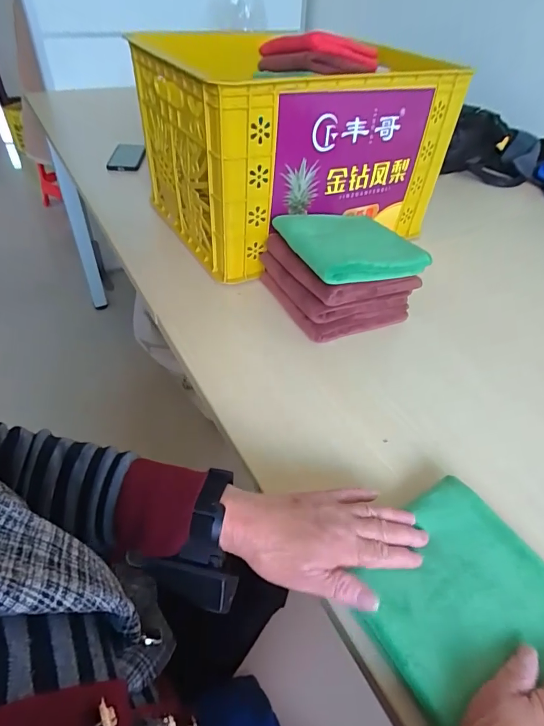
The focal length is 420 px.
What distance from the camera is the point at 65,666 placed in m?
0.185

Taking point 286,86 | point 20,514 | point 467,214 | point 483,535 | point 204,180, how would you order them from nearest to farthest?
point 20,514
point 483,535
point 286,86
point 204,180
point 467,214

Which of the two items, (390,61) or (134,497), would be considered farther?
(390,61)

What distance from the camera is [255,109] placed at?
583 mm

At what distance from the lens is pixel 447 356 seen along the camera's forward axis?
60.3cm

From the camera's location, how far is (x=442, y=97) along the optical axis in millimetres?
747

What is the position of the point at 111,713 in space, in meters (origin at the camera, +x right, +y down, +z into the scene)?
(-0.067, 0.147, 0.178)

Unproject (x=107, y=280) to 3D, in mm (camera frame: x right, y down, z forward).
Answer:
(-877, -438, 2257)

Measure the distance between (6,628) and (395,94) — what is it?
80.8 cm

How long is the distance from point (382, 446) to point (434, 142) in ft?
2.060

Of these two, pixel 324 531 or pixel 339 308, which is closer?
pixel 324 531

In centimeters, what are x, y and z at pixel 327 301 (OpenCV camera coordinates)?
(7.5, -8.3, 57.5)

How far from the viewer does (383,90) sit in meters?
0.673

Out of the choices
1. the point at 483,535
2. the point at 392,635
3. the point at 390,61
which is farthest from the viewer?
the point at 390,61

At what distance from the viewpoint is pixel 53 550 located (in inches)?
8.19

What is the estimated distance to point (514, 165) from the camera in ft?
4.233

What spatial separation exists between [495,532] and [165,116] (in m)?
0.775

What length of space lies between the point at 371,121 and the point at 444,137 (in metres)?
0.222

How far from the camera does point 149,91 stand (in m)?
0.774

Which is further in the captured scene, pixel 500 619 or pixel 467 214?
pixel 467 214

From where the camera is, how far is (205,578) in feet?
1.069

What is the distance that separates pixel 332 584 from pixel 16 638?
0.703ft

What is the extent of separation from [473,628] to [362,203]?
0.670m
